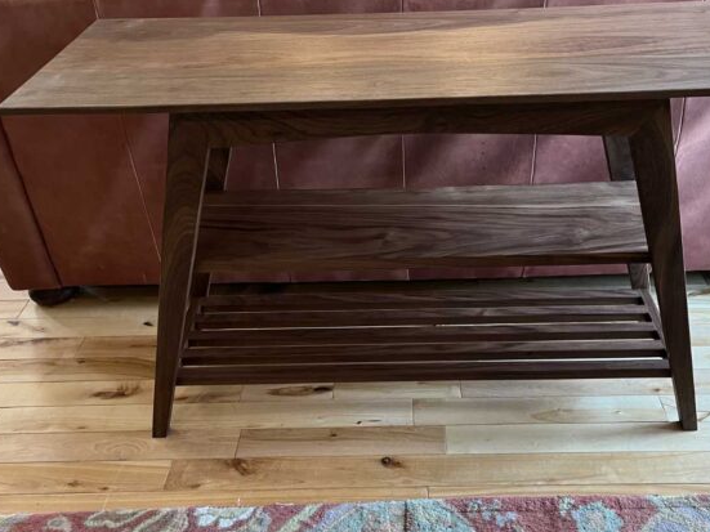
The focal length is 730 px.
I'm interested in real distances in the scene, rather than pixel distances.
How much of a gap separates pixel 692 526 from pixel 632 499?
103 millimetres

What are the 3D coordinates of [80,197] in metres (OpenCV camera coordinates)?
(-0.60, -0.15, 1.64)

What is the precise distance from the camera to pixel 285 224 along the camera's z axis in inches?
54.0

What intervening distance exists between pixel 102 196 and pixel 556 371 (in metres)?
1.03

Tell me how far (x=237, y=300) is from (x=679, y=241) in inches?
35.0

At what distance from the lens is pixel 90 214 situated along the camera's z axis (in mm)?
1665

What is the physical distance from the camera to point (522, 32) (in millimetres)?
1182

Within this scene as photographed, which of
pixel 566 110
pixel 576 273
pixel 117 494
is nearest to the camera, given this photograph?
pixel 566 110

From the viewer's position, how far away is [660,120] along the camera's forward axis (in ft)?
3.74

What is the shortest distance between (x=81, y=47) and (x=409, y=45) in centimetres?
53

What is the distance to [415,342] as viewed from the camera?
1.45 metres

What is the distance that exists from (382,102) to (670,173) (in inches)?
20.5

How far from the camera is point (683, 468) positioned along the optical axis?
1276mm

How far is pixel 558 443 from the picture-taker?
1.35 meters

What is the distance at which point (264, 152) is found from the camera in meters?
1.57

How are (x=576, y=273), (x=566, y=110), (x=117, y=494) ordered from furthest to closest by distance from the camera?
(x=576, y=273)
(x=117, y=494)
(x=566, y=110)

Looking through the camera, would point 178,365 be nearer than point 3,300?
Yes

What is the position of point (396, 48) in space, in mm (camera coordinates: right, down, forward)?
(65, -338, 1149)

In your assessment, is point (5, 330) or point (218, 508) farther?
point (5, 330)

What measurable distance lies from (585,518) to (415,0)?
3.22 ft

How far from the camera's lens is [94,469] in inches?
54.3

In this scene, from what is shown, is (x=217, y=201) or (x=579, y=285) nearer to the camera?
(x=217, y=201)

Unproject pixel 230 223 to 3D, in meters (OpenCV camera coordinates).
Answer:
(-0.23, -0.08, 1.39)
